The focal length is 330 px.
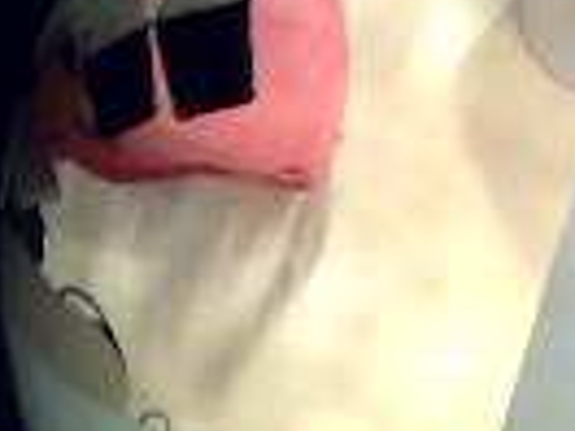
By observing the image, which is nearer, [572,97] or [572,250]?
[572,97]

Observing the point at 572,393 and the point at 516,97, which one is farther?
the point at 572,393

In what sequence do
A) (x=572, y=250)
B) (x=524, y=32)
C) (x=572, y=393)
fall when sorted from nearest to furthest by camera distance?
(x=524, y=32), (x=572, y=393), (x=572, y=250)

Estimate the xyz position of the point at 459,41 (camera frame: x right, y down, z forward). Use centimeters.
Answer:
(14.1, -18.1, 30.0)

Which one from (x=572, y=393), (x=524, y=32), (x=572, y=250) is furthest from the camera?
(x=572, y=250)

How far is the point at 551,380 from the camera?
25.35 inches

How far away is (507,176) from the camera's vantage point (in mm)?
292

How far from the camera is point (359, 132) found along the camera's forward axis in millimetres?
305

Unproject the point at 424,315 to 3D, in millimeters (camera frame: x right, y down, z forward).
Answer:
(118, 94, 298)

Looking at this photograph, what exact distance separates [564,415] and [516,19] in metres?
0.909

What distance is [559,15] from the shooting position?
0.226 meters

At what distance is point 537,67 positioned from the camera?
0.291m

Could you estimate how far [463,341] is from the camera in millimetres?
294

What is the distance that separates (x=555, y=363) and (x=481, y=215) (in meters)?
0.724

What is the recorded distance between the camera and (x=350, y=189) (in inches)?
11.98

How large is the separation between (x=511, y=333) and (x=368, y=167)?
0.228 meters

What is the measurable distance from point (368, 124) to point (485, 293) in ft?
0.656

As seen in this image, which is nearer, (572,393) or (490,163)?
(490,163)

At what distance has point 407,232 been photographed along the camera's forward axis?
30.0 centimetres

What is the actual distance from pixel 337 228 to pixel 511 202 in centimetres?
17.6

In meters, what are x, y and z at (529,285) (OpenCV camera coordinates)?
(0.241, 0.076, 0.288)

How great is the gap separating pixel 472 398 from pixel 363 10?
1.322 feet

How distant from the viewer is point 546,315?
739mm
